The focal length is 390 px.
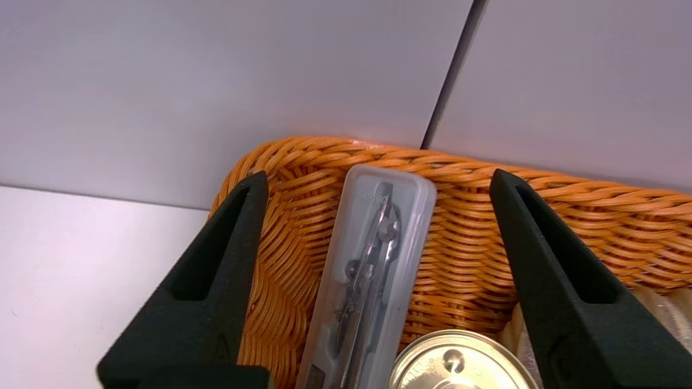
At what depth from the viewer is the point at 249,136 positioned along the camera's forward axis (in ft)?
0.583

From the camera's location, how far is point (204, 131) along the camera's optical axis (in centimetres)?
17.8

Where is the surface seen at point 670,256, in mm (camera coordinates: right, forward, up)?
(146, 172, -28)

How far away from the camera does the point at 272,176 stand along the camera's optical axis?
163 millimetres

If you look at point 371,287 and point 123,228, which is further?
point 123,228

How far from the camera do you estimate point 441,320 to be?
208 mm

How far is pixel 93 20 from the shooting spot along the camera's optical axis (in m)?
0.133

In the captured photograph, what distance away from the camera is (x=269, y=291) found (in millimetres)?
168

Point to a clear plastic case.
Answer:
[371, 279]

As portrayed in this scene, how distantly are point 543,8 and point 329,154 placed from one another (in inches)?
3.53

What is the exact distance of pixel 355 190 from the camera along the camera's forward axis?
15.2 centimetres

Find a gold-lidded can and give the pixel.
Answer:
(462, 371)

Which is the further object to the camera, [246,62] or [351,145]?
[351,145]

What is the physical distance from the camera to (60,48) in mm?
145

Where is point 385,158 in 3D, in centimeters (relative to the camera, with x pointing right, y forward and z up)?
(1.7, 16.3, 1.5)

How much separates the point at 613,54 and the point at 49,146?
0.258 m

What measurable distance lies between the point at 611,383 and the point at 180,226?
0.767 feet

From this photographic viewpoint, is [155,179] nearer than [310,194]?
No

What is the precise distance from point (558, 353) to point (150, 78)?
0.538 feet
